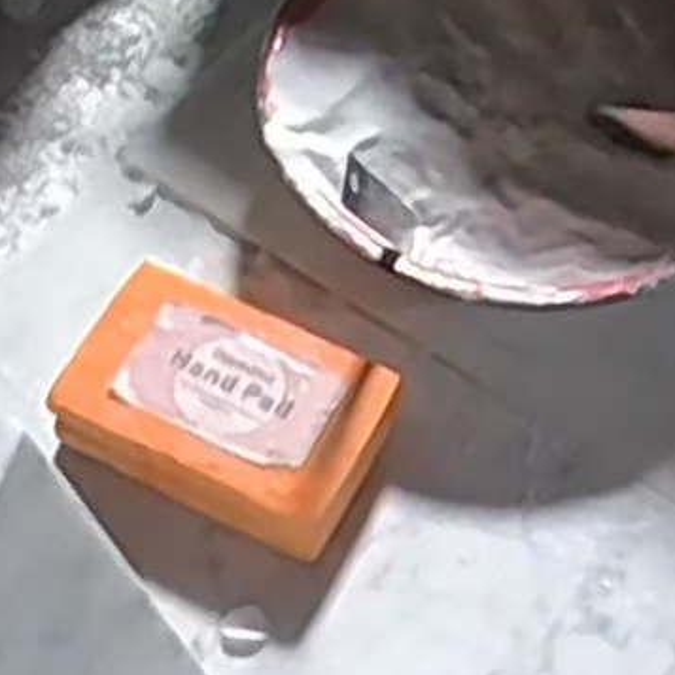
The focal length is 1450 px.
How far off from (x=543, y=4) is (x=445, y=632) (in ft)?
0.71

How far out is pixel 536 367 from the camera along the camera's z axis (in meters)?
0.48

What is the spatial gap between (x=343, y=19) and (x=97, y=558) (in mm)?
238

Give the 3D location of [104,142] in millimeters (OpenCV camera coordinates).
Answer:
(-85, -71, 540)

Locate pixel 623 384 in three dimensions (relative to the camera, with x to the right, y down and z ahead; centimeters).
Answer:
(9.7, 1.6, 48.8)

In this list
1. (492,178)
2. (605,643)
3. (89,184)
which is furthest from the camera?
(89,184)

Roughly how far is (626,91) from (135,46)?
196 millimetres

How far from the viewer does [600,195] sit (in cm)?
47.1

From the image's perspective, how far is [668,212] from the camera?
0.47 meters

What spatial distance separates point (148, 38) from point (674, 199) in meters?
0.22

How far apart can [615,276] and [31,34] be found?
10.18 inches

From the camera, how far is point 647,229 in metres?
0.47

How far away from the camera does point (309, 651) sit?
1.385 feet

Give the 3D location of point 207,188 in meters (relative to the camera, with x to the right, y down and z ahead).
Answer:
(-0.046, -0.053, 0.516)

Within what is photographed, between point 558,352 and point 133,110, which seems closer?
point 558,352

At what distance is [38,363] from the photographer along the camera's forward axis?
0.48m

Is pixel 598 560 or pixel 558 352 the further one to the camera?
pixel 558 352

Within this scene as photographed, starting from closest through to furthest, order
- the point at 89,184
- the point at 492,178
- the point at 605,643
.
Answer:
the point at 605,643 → the point at 492,178 → the point at 89,184

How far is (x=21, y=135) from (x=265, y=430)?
179mm

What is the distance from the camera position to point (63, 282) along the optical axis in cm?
49.4

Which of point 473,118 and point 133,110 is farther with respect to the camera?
point 133,110

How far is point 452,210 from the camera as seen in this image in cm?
46.5

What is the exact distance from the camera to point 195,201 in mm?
515
